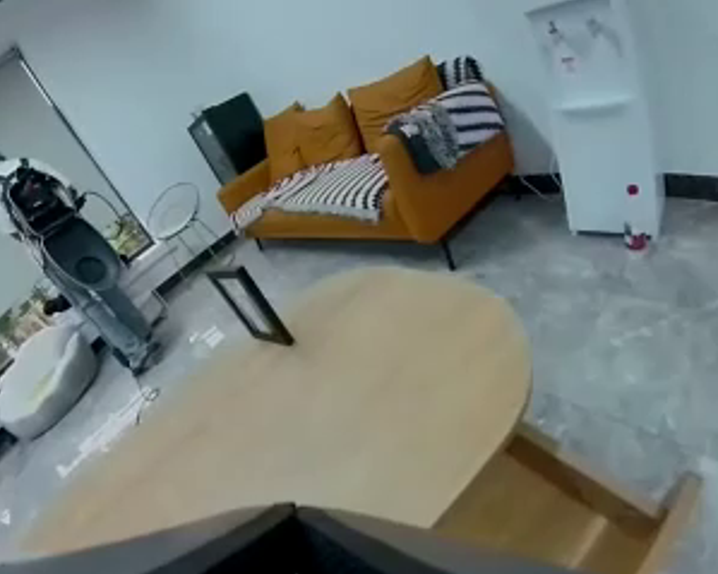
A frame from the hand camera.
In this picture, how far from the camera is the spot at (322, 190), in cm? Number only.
162.8

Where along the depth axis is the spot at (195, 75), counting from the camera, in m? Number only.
2.640

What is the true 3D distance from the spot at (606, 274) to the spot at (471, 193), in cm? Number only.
56.4

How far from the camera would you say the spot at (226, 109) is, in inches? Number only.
93.3

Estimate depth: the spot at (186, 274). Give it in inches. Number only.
118.0

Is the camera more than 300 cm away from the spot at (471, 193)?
No

